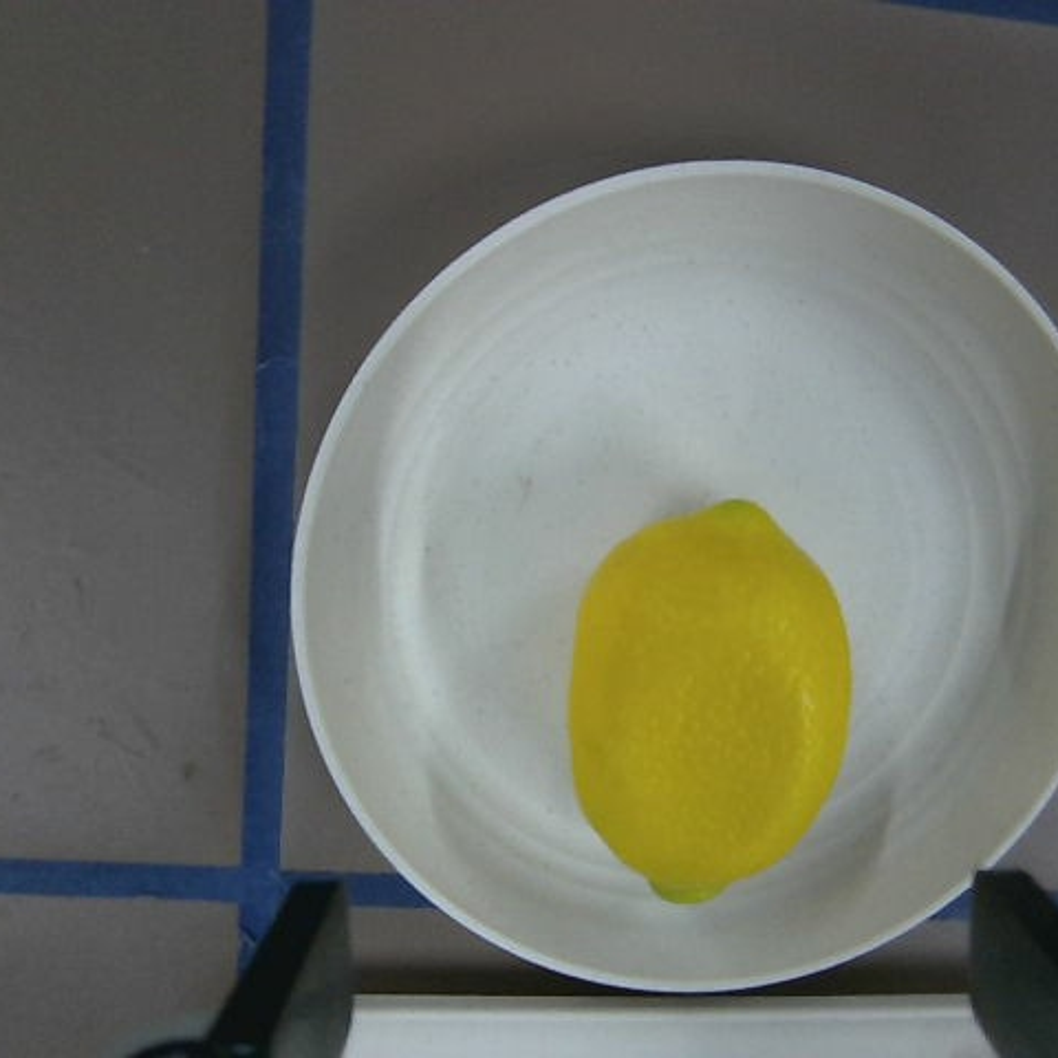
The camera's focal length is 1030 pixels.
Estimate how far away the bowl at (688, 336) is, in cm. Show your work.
True size ≈ 19.7 cm
Edge pixels: (408, 876), (1008, 276)
Size in pixels = sqrt((1008 - 408)^2 + (876 - 276)^2) = 849 px
Distance from the camera = focal length * true size / size in pixels = 1030 * 19.7 / 849 = 23.9 cm
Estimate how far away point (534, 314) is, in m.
0.242
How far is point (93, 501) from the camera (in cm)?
24.8
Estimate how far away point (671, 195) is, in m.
0.227
